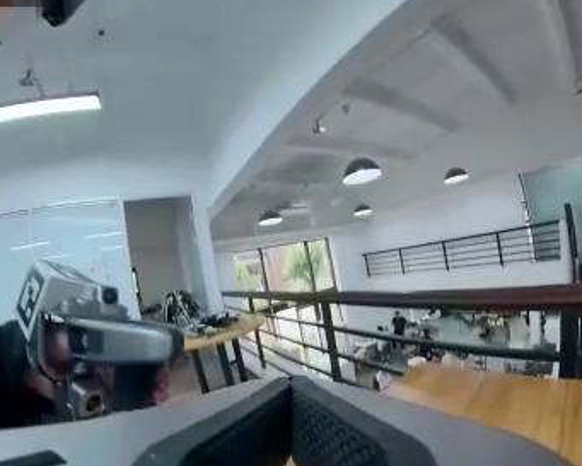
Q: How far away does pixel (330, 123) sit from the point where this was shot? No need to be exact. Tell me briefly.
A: It's roughly 3.9 metres from the lens.
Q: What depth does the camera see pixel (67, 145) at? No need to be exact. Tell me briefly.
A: 2.3 metres from the camera.
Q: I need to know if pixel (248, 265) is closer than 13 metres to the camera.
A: yes
